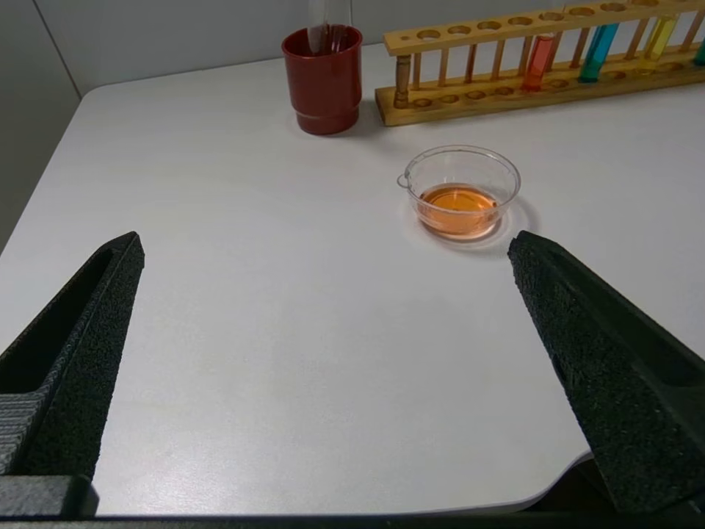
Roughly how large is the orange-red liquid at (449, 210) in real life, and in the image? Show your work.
Actual size ≈ 6.2 cm
Edge pixels: (419, 206), (498, 217)
Size in the image = sqrt((498 - 419)^2 + (217 - 206)^2) = 80 px
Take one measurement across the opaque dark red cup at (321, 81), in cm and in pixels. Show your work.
Actual size ≈ 7.2 cm
Edge pixels: (288, 83), (359, 79)
Size in the image = sqrt((359 - 288)^2 + (83 - 79)^2) = 71 px
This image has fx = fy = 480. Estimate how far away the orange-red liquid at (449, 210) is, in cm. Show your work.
Distance from the camera = focal length * actual size / size in the image = 480 * 6.2 / 80 = 37.2 cm
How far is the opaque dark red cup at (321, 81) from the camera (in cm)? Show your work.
Distance from the camera = focal length * actual size / size in the image = 480 * 7.2 / 71 = 48.7 cm
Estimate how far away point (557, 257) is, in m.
0.107
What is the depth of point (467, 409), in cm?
28.3
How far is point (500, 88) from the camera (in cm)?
50.2
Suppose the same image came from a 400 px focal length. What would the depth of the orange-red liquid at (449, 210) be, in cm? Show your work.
Distance from the camera = focal length * actual size / size in the image = 400 * 6.2 / 80 = 31.0 cm
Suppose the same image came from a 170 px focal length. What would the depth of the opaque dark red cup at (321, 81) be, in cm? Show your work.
Distance from the camera = focal length * actual size / size in the image = 170 * 7.2 / 71 = 17.2 cm
